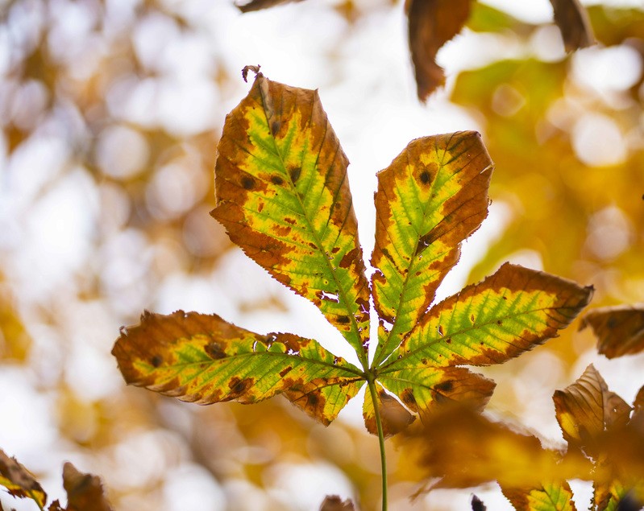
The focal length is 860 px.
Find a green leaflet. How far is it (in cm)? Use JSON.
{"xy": [294, 201], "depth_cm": 41.4}
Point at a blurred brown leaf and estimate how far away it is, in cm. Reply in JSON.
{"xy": [482, 453], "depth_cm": 38.8}
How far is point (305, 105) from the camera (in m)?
0.401
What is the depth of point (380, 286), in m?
0.435
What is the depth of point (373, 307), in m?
0.442
